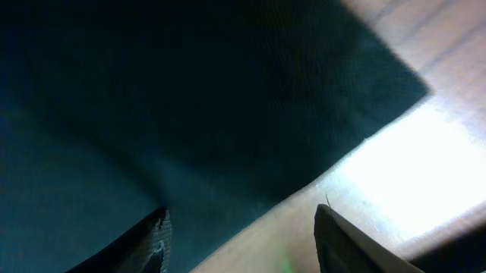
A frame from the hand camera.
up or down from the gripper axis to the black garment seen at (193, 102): up
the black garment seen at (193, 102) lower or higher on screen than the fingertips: higher
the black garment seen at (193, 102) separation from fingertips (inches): 2.0
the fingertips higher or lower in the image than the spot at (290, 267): higher
